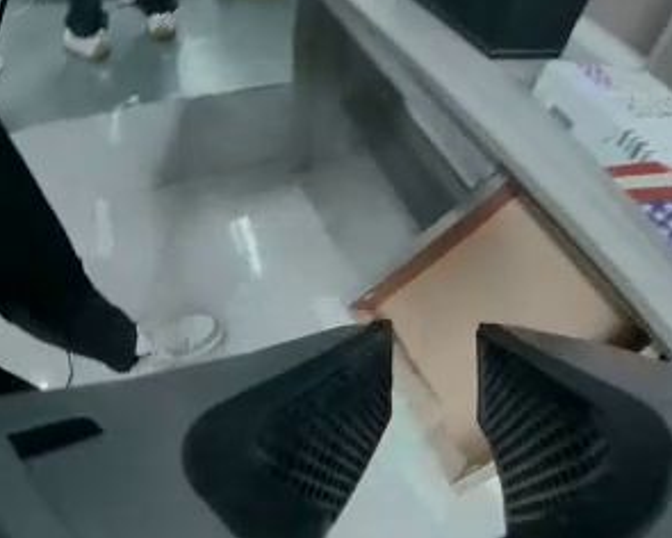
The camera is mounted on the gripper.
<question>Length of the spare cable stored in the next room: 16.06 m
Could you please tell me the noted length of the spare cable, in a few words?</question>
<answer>16.06 m</answer>
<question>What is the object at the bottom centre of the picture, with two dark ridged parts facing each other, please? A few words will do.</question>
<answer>A gripper's two fingers</answer>
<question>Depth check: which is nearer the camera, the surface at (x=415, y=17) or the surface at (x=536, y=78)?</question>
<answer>the surface at (x=536, y=78)</answer>
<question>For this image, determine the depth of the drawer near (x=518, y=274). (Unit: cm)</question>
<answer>around 29.4 cm</answer>
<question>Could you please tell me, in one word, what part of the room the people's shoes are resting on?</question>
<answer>Floor</answer>
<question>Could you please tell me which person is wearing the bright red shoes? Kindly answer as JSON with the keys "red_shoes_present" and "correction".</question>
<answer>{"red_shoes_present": false, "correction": "No bright red shoes are visible; the shoes in view are whitish."}</answer>
